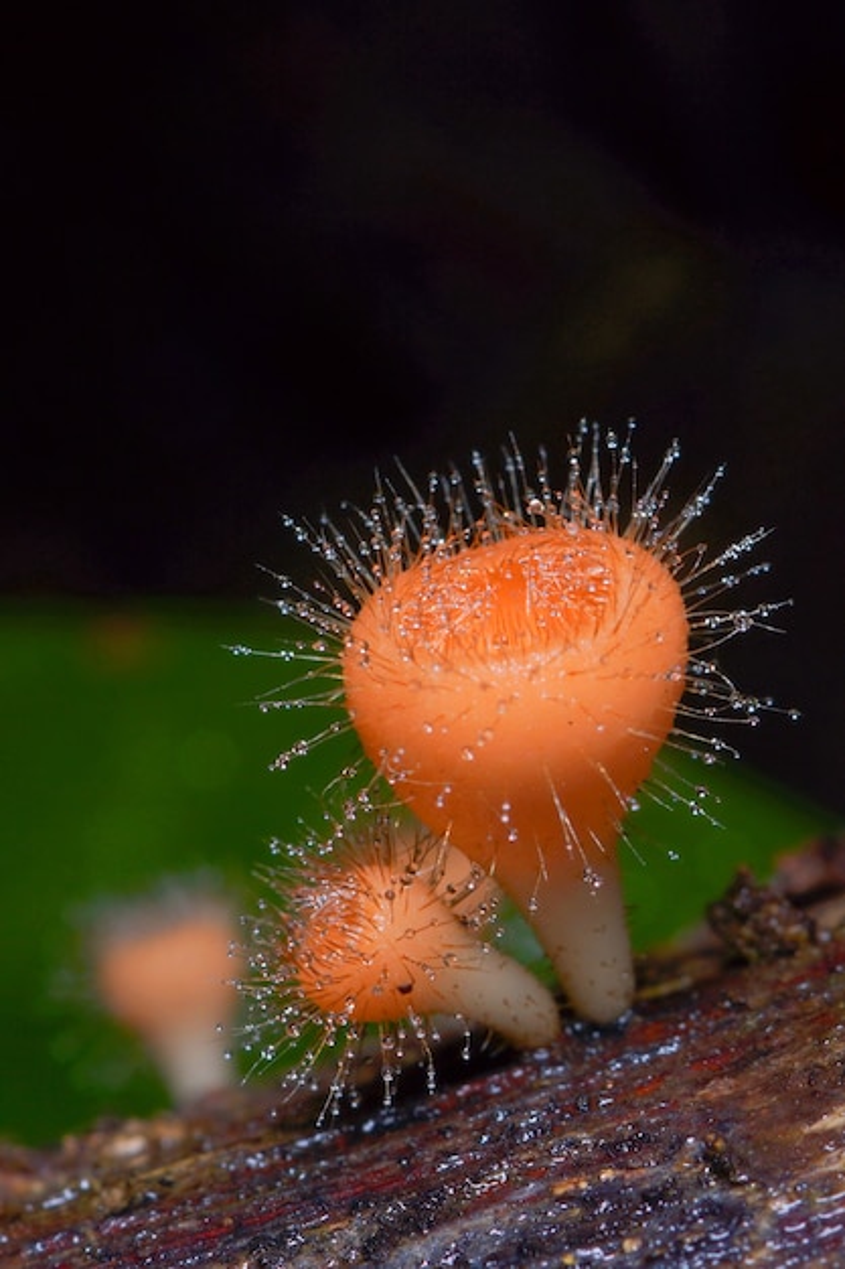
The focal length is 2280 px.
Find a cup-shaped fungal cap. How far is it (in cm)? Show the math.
Position in the image: (525, 712)
Edges: (501, 538), (586, 1012)
Apparent span = √((586 − 501)² + (1012 − 538)²) = 482 px
Real span ≈ 2.0 cm
Distance = focal length × real span / apparent span = 2280 × 2.0 / 482 = 9.5 cm
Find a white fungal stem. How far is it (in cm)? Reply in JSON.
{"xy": [584, 937], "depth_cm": 10.5}
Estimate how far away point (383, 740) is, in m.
0.096
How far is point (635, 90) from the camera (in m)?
0.124
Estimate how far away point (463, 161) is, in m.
0.132
